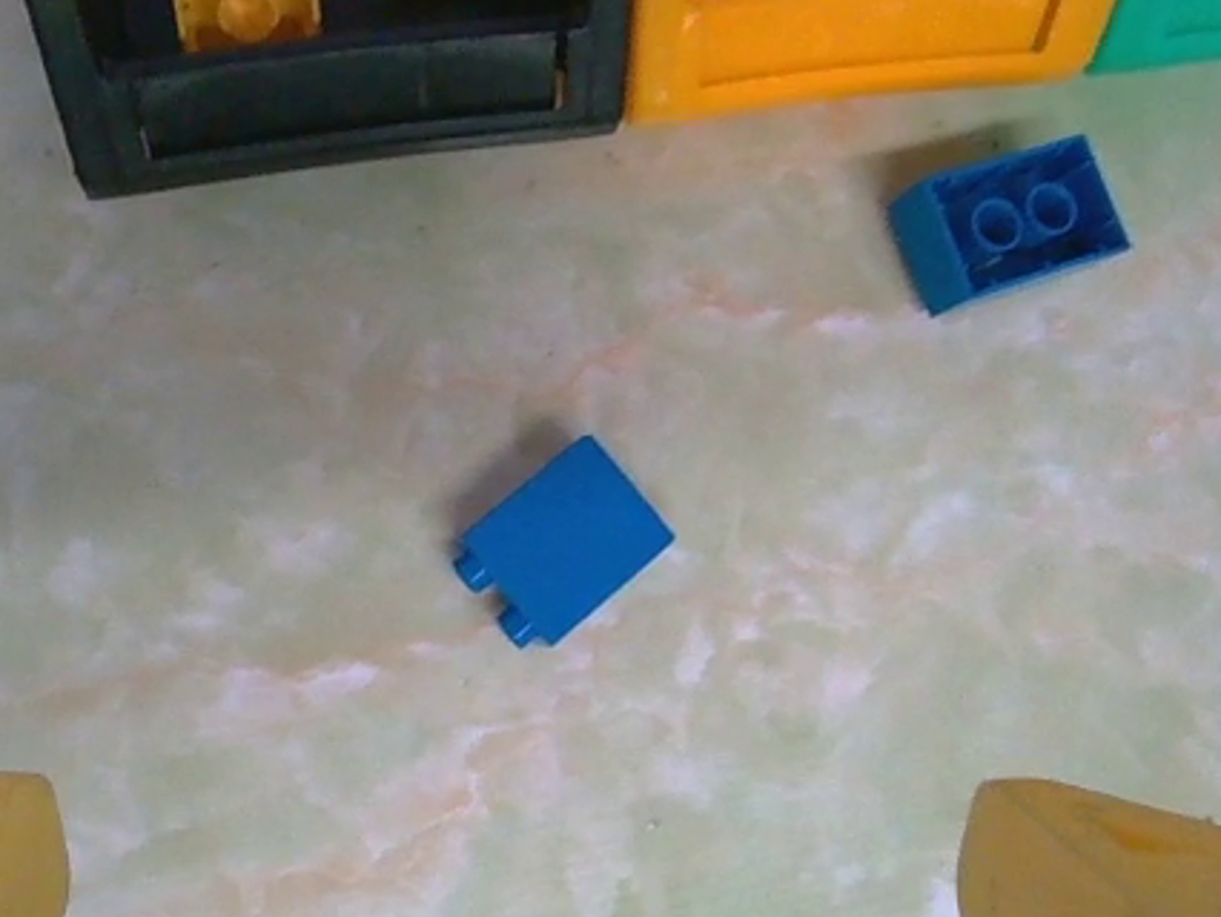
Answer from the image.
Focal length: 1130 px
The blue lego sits 25.2 cm from the camera.
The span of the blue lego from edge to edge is 4.0 cm.
